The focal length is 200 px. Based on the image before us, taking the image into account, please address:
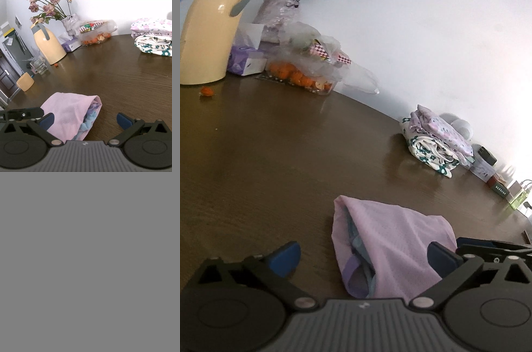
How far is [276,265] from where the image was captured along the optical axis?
0.318 feet

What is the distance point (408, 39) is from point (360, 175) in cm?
49.5

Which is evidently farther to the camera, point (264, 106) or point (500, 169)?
point (500, 169)

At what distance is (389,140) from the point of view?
0.457 m

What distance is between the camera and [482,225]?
0.357 m

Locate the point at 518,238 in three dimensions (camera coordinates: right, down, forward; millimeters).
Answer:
(475, 171, 421)

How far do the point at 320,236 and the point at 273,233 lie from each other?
4.4 cm

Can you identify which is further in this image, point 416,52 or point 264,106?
point 416,52

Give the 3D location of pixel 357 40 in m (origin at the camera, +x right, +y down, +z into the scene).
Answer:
(-0.001, -0.422, 0.516)

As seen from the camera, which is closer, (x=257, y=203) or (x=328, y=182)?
(x=257, y=203)

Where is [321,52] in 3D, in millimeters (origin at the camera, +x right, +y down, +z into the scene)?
(-74, -258, 355)

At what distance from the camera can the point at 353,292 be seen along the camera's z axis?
0.143m

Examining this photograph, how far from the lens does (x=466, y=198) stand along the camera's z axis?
0.417 m

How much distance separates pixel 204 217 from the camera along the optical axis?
136 millimetres

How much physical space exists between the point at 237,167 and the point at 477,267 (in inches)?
9.13

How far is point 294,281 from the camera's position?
0.135 m

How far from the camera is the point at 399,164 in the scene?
0.379 meters

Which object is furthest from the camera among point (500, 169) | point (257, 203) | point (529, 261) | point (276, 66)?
point (500, 169)

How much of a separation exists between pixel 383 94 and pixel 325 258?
0.564 m

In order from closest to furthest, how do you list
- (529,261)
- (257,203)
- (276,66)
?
(529,261) < (257,203) < (276,66)

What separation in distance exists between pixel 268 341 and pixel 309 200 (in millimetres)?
178

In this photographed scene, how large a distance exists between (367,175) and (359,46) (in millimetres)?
464

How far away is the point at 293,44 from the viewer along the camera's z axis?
15.00 inches
